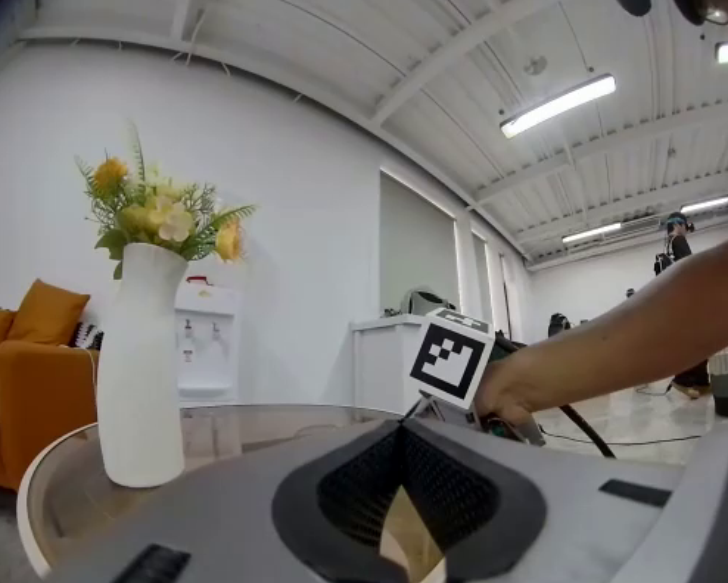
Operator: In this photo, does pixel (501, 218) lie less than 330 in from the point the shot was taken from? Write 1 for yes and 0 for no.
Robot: 1
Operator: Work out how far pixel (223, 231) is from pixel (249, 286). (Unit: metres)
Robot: 1.131 m.
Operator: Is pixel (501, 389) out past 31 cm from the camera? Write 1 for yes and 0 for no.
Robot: 0
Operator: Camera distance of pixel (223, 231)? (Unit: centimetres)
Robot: 23.5 cm.
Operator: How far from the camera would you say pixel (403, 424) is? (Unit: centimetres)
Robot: 9.5 cm.
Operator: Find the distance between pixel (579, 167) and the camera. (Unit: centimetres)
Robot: 203.5 cm.
